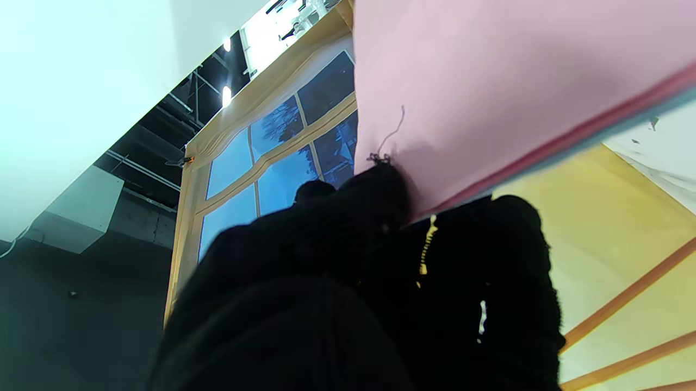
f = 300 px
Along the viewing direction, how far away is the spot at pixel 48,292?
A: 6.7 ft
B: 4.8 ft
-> A: 6.7 ft
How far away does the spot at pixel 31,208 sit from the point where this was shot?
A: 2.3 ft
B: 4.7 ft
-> B: 4.7 ft
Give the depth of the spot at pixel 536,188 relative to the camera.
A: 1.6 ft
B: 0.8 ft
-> A: 1.6 ft
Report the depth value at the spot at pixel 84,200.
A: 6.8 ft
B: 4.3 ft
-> A: 6.8 ft
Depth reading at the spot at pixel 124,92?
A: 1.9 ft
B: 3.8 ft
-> B: 3.8 ft
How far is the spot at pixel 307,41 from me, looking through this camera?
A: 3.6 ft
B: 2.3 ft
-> A: 3.6 ft
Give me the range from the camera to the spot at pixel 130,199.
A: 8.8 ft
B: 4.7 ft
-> A: 8.8 ft
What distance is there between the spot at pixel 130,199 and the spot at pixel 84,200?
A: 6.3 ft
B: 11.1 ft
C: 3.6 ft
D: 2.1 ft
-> D: 2.1 ft
